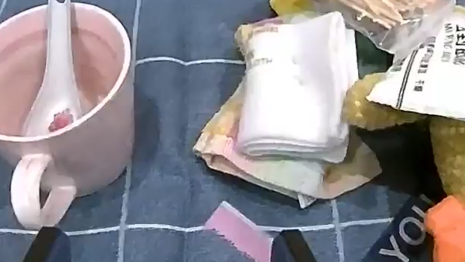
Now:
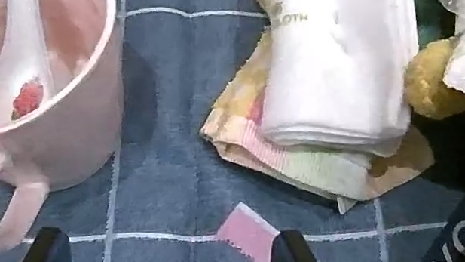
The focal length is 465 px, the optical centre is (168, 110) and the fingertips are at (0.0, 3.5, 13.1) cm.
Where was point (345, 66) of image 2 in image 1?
[300, 95]
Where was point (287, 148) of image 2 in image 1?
[257, 158]
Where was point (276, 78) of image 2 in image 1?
[249, 105]
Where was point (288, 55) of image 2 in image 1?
[257, 88]
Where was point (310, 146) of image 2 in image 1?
[274, 155]
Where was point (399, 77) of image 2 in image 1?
[339, 100]
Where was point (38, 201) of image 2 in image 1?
[68, 200]
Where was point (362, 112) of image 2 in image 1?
[312, 127]
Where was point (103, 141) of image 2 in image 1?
[118, 158]
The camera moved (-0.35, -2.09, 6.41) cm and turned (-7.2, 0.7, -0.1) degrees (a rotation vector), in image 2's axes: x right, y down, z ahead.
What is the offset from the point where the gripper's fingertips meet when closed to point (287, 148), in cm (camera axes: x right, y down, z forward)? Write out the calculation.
In image 1: (257, 158)
Lens distortion: small
Without the rotation = (257, 158) rotated by (7.2, -0.7, 0.1) degrees = (251, 100)
Disparity in y = 100 − 148 = -48 px
Pixels from centre = 100 − 110 = -10 px
Depth = (focal length × move down − pixels from centre × move ahead) ÷ disparity = (465 × (-2.09) − (-10) × 6.41) ÷ (-48) = (-971.85 − (-64.1)) ÷ (-48) = -907.75 ÷ (-48) = 18.9 cm
Right of the camera = (x − centre x) × depth ÷ focal length = (287 − 168) × 18.9 ÷ 465 = 4.8 cm
Down from the camera = (y − centre y) × depth ÷ focal length = (148 − 110) × 18.9 ÷ 465 = 1.5 cm
From the fingertips = (right, down, depth) − fingertips = (4.8, 1.5, 18.9) − (0.0, 3.5, 13.1) = (4.8, -2.0, 5.8) cm
Is that point where the fingertips would close? no
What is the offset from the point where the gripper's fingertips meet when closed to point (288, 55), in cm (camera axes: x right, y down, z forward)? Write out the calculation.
In image 1: (257, 88)
Lens distortion: small
Without the rotation = (257, 88) rotated by (7.2, -0.7, 0.1) degrees = (252, 29)
Disparity in x = 252 − 288 = -36 px
Pixels from centre = 252 − 168 = 84 px
Depth = (focal length × move right − pixels from centre × move ahead) ÷ disparity = (465 × (-0.35) − 84 × 6.41) ÷ (-36) = (-162.75 − 538.44) ÷ (-36) = -701.19 ÷ (-36) = 19.5 cm
Right of the camera = (x − centre x) × depth ÷ focal length = (288 − 168) × 19.5 ÷ 465 = 5.0 cm
Down from the camera = (y − centre y) × depth ÷ focal length = (55 − 110) × 19.5 ÷ 465 = -2.3 cm
From the fingertips = (right, down, depth) − fingertips = (5.0, -2.3, 19.5) − (0.0, 3.5, 13.1) = (5.0, -5.8, 6.4) cm
Is that point where the fingertips would close? no
